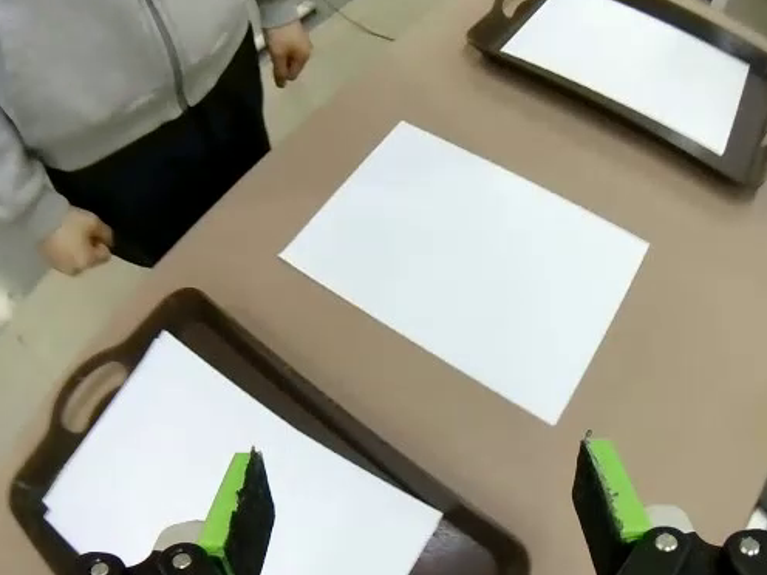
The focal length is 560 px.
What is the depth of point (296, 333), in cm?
49.5
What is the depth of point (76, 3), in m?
0.438
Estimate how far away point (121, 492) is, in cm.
42.4
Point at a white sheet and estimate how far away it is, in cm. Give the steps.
Location: (495, 272)
Opposite edges: (343, 185), (601, 335)
Size in the image = sqrt((601 - 343)**2 + (335 - 185)**2) = 298 px
Physical size ~ 29.3 cm
Depth = focal length * physical size / size in the image = 560 * 29.3 / 298 = 55.1 cm
